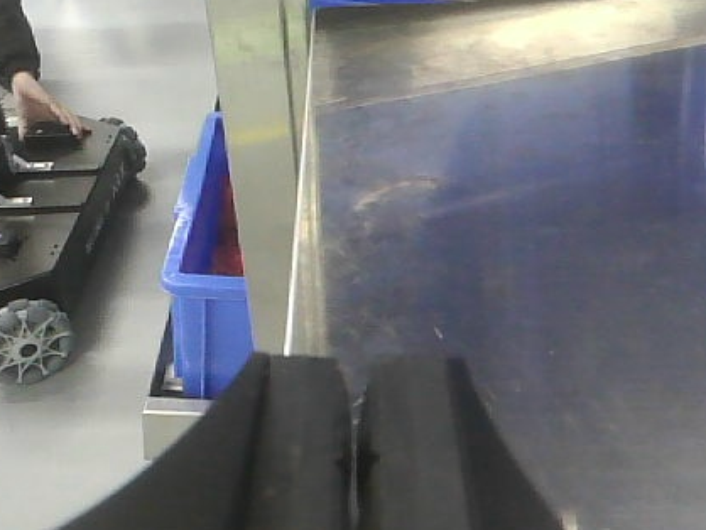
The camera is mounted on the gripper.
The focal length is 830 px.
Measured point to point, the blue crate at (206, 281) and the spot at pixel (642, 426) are 0.808 m apart.
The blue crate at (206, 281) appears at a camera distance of 1.026 m.
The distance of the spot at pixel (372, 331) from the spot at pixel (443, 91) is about 0.203 m.
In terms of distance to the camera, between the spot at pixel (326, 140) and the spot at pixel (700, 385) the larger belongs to the spot at pixel (326, 140).
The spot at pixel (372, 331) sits 0.303 m from the camera.
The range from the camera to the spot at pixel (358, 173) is 0.397 m.
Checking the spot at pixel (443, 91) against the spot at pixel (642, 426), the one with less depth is the spot at pixel (642, 426).
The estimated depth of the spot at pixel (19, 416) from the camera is 1.354 m.
